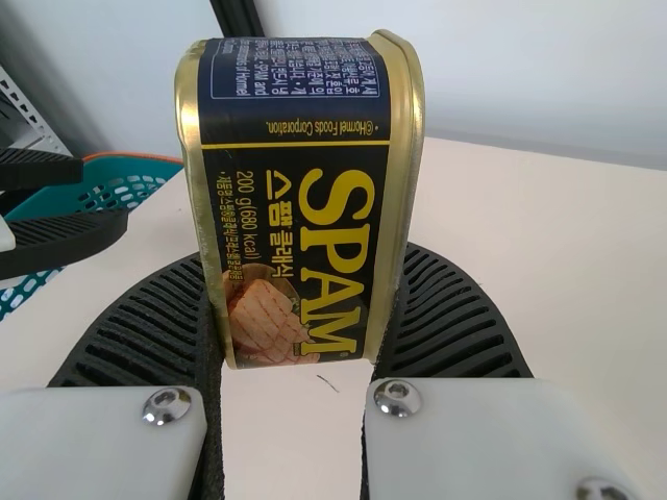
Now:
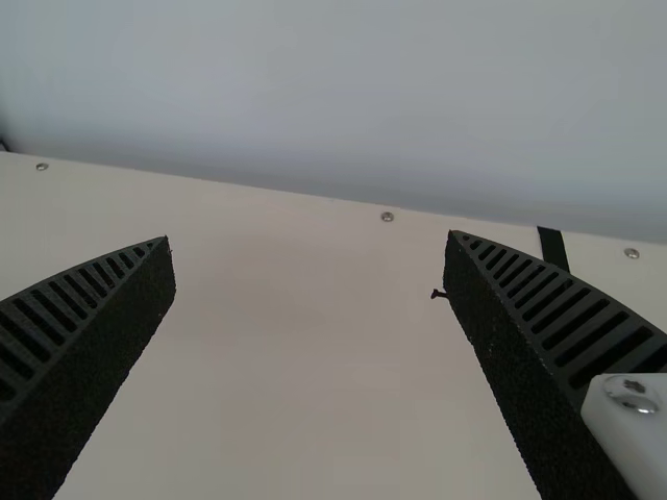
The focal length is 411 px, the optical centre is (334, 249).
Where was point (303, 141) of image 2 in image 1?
[626, 108]
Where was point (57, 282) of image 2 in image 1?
on the gripper
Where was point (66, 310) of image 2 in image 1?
on the gripper
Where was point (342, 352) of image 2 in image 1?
out of view
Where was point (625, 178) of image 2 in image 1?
out of view
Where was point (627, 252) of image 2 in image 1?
out of view
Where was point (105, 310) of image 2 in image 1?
on the gripper
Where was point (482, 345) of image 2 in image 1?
on the gripper
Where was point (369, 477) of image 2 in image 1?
out of view
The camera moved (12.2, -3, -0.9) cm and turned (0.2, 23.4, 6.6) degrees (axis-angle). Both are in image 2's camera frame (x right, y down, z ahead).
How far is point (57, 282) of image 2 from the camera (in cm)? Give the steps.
Match in image 1: it moves with the camera, so can't triangulate
Depth by eye ≈ 9.0 cm
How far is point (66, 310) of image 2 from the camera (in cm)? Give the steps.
Match in image 1: it moves with the camera, so can't triangulate
Depth by eye ≈ 8.4 cm
